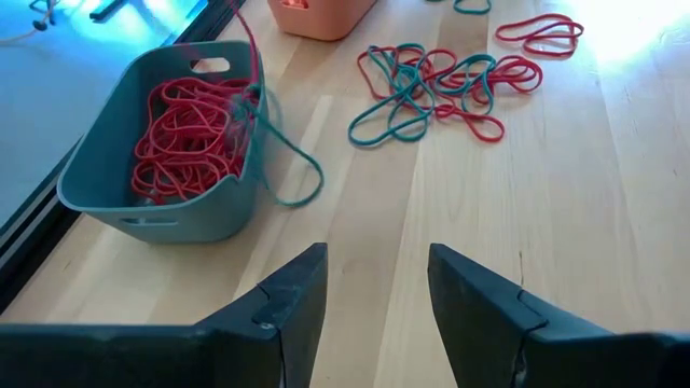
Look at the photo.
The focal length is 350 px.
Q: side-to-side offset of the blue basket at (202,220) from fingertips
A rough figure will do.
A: Estimate: 4 in left.
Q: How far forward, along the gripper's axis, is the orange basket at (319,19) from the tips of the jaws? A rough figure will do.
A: Roughly 11 in.
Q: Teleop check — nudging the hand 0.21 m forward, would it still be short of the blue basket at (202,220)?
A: no
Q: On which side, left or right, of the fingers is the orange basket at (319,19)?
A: Hmm, left.
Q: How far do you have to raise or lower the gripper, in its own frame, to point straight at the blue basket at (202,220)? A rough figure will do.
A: For the arm to point straight at the blue basket at (202,220), its up/down shift in the gripper's own frame is 1 in down.
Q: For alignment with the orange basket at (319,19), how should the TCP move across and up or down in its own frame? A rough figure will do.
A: The gripper should go 2 in left and 4 in up.
